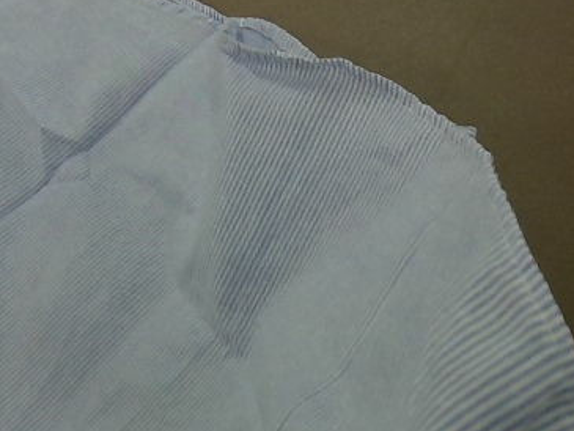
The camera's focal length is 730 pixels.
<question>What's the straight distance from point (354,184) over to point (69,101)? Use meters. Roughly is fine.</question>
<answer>0.20 m.</answer>
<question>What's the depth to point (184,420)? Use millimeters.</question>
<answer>323 mm.</answer>
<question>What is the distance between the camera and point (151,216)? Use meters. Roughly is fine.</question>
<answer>0.36 m.</answer>
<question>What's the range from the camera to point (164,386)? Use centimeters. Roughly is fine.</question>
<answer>33 cm.</answer>
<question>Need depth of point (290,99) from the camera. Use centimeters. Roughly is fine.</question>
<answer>34 cm.</answer>
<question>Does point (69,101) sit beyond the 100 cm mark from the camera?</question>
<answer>No.</answer>
